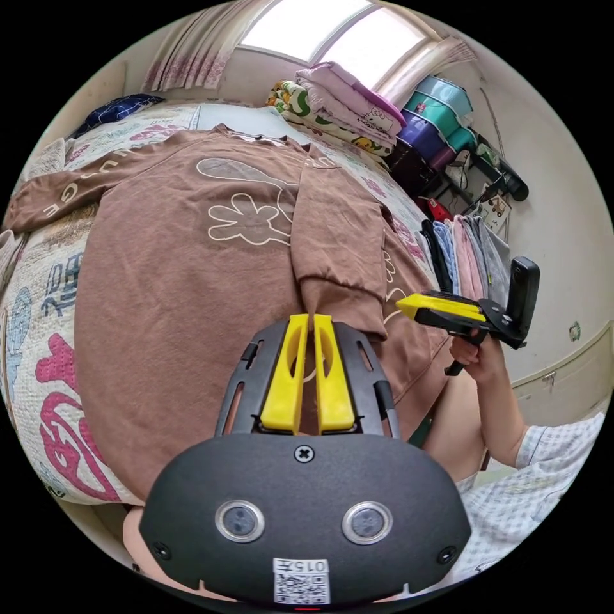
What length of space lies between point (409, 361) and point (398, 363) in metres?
0.039

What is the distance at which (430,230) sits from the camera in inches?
28.02

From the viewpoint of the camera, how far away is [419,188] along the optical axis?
1968 millimetres

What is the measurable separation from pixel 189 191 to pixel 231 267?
0.712 feet

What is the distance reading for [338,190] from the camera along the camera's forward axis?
1.624 feet

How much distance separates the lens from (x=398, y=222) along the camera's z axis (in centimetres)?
75.9

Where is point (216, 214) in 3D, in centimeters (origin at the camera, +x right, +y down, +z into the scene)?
(-16.3, -17.4, 26.5)

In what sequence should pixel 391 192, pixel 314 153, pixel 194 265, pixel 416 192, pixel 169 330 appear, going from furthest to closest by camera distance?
1. pixel 416 192
2. pixel 391 192
3. pixel 314 153
4. pixel 194 265
5. pixel 169 330

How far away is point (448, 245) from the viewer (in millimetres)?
659

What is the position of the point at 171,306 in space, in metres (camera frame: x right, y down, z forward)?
(-0.172, -0.009, 0.187)

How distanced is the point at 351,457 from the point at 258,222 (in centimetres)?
34.8

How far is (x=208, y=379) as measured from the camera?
0.591 feet

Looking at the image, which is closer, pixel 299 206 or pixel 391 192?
pixel 299 206

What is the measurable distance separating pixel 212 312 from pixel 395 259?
0.492 meters

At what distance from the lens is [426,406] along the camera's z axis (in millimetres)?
313

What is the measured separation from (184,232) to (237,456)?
30.7cm

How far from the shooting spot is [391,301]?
0.389 meters

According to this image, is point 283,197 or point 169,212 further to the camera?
point 283,197

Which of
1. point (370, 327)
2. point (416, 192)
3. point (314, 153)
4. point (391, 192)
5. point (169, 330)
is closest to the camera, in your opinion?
point (169, 330)

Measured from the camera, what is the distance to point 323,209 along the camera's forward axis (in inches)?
15.59

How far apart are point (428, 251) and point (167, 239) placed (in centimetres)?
96.1

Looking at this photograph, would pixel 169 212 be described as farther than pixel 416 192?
No

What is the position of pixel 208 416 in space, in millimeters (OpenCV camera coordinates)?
(-113, 115, 163)
